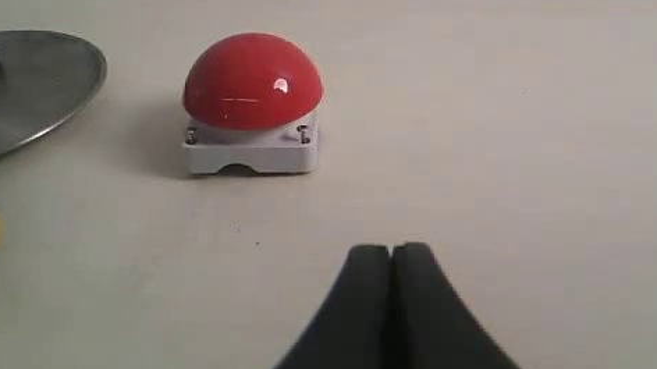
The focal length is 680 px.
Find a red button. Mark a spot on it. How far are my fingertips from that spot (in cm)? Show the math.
Where the fingertips would meet: pixel (392, 297), depth ≈ 12.0 cm
Red button: pixel (254, 81), depth ≈ 40.5 cm
Forward = object depth − fingertip depth = 40.5 − 12.0 = 28.5 cm
Right of the fingertips ≈ -7.8 cm
Down from the fingertips ≈ -4.8 cm
Straight-line distance = √(forward² + right² + down²) = √(28.5² + (-7.8)² + (-4.8)²) = 29.9 cm
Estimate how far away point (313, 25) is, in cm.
63.3
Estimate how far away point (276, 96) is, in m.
0.407
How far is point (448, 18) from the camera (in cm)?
64.2
